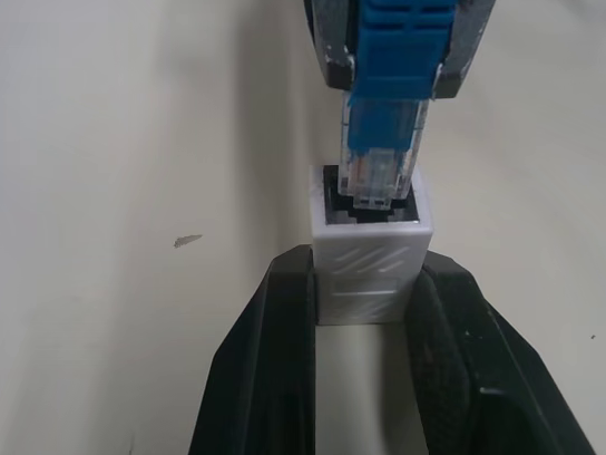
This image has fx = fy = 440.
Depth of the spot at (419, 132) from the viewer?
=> Around 2.6 inches
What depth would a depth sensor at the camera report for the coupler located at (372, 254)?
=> Around 3.1 inches
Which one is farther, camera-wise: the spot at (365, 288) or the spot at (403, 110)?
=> The spot at (365, 288)
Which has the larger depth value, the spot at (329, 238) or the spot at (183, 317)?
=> The spot at (183, 317)
